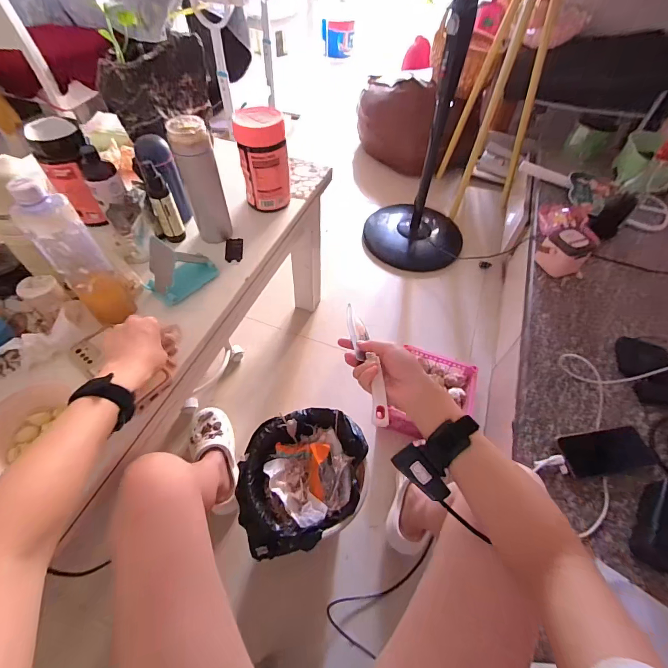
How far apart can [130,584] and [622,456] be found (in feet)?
2.742

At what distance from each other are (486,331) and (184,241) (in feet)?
3.436

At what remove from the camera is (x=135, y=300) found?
1.996 ft

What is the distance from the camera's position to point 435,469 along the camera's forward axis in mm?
411

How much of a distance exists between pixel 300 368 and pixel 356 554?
52.2 centimetres

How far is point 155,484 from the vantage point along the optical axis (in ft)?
1.422

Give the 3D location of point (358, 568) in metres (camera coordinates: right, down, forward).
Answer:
(0.055, 0.529, 0.804)

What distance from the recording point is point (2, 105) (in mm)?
1269

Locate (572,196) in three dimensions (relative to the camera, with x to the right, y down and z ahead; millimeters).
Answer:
(786, -453, 1171)

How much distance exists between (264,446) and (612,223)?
46.44 inches

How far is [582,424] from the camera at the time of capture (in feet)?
2.279

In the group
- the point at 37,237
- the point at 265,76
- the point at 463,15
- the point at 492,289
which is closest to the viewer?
the point at 37,237

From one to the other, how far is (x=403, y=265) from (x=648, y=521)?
1087 mm

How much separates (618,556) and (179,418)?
99.3 cm

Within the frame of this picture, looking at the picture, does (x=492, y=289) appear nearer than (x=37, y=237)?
No

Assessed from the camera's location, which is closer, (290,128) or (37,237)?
(37,237)

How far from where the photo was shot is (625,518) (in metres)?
0.601

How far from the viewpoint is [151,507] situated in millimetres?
420

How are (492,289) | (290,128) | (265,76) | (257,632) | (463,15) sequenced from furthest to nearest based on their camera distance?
1. (290,128)
2. (265,76)
3. (492,289)
4. (463,15)
5. (257,632)

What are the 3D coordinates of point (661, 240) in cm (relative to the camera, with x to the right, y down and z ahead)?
(103.3, -29.4, 112.0)

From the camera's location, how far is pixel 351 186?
208.0 cm

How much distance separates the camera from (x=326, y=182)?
88.8 centimetres

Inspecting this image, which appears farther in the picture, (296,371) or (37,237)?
(296,371)
